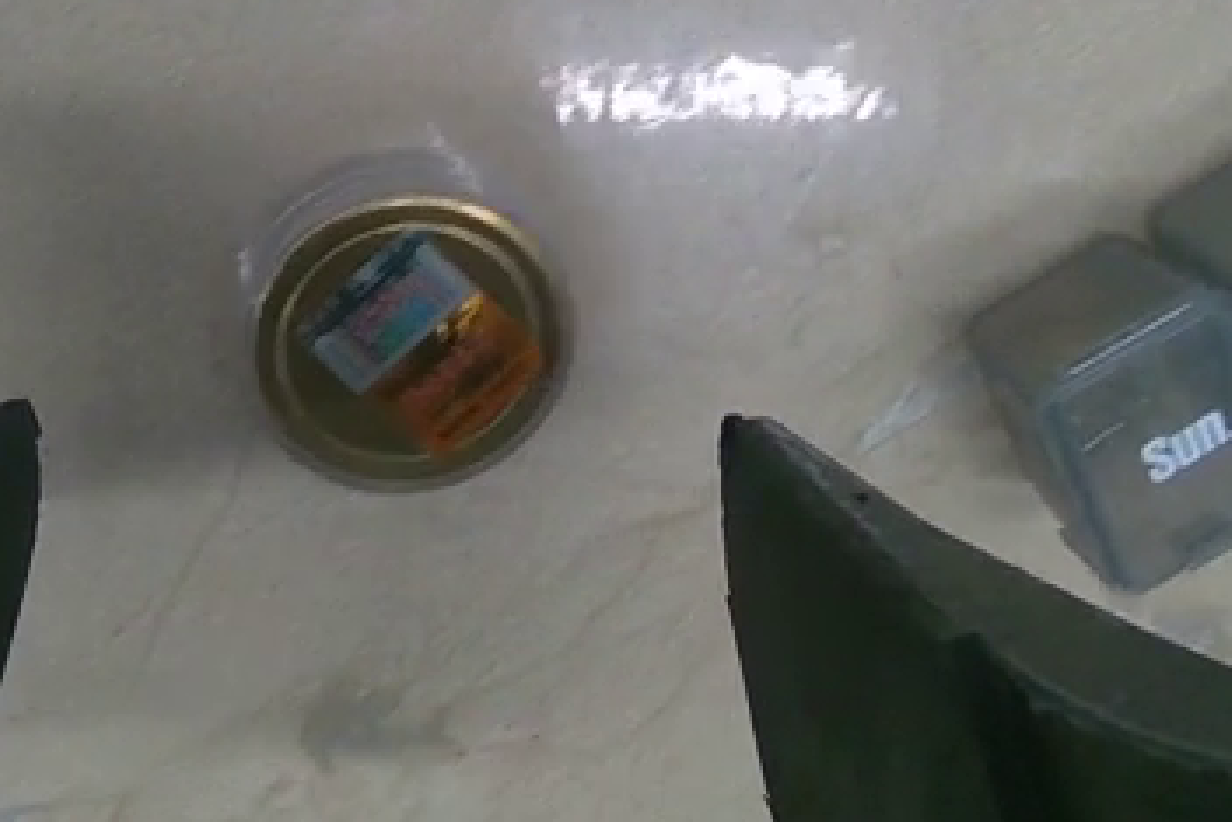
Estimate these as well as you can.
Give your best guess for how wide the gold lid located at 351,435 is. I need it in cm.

3.6 cm.

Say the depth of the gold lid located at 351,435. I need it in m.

0.161 m.

